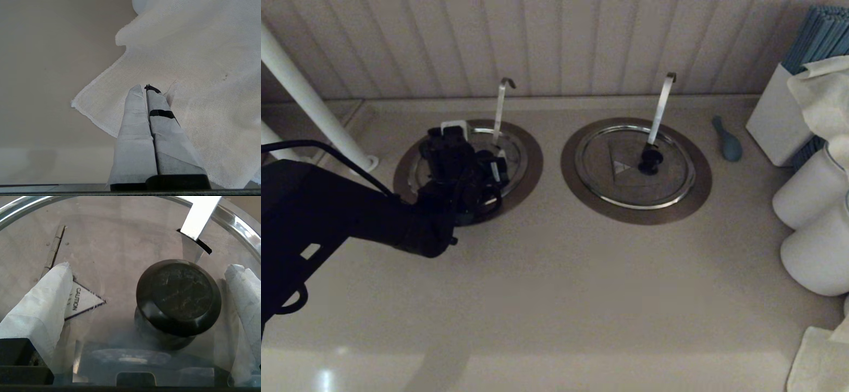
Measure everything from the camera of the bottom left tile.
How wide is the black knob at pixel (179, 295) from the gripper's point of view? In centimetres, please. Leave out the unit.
4.4
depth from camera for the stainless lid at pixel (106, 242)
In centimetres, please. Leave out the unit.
14.7
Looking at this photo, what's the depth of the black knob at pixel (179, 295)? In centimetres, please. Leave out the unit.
10.2
